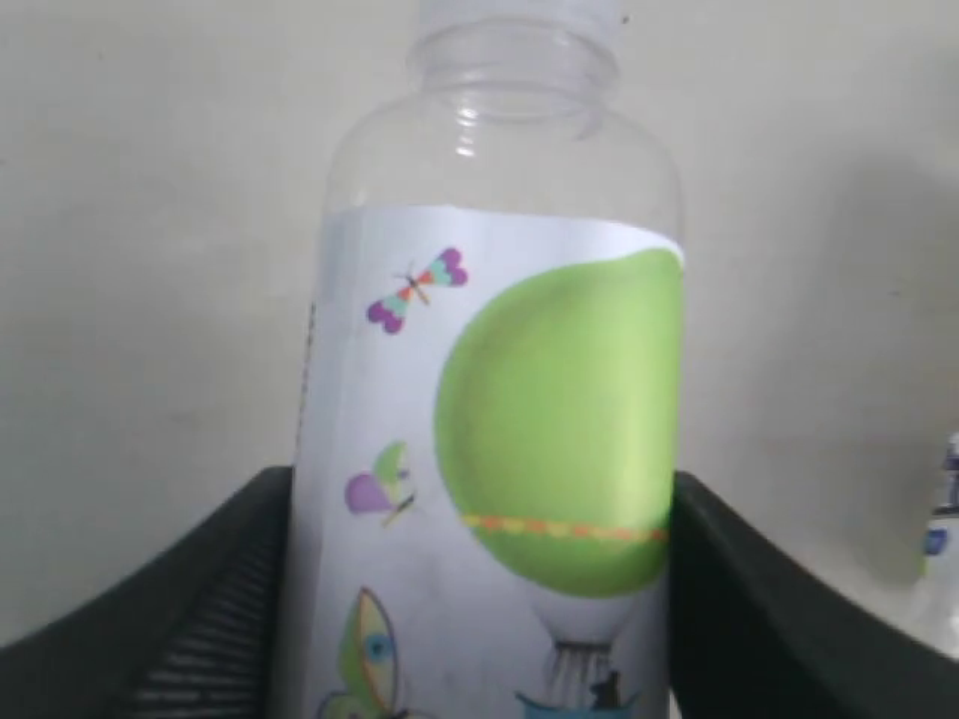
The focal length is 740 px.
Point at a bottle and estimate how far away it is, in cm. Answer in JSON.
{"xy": [477, 568], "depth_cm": 9.2}
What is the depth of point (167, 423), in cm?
21.0
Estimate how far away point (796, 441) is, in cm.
20.8
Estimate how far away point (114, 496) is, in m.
0.21
